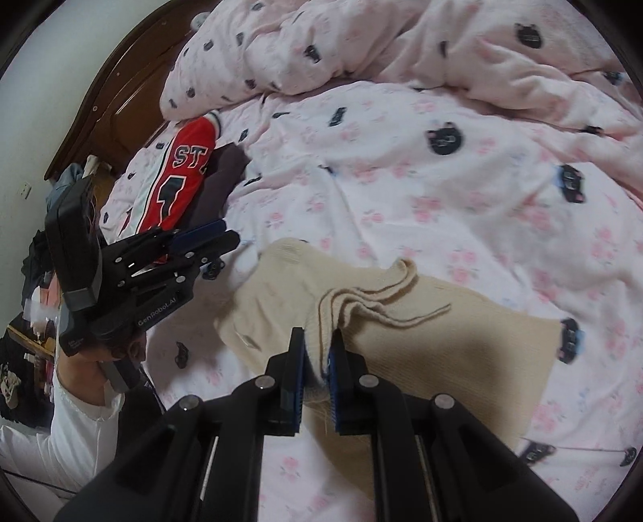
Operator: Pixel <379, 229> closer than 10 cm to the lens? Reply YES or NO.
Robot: NO.
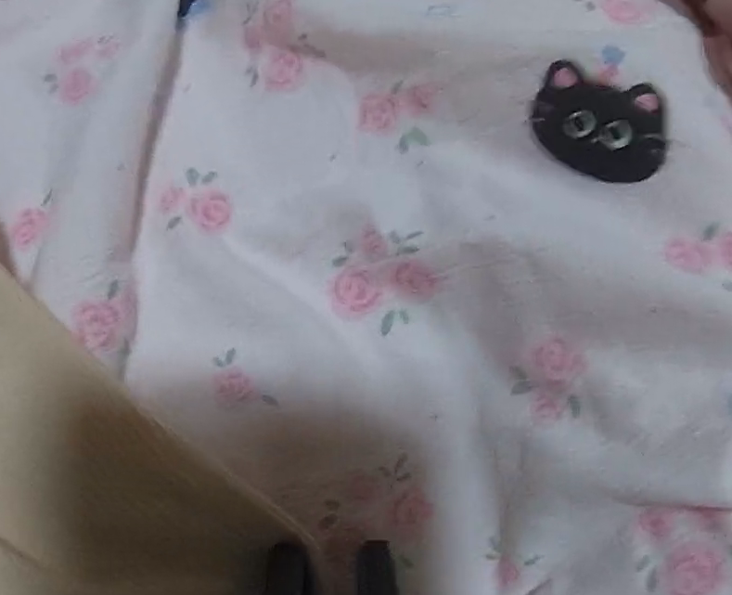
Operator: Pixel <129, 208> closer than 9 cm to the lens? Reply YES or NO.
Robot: NO.
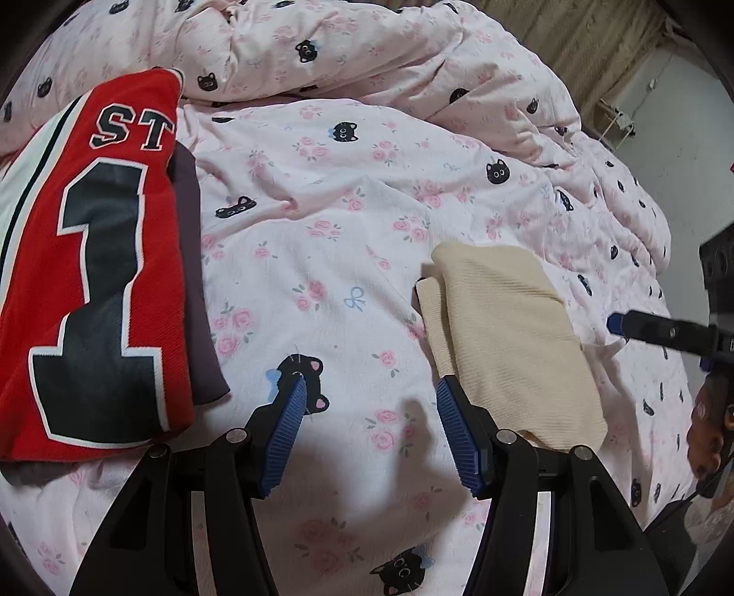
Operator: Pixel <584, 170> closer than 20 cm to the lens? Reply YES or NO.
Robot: NO.
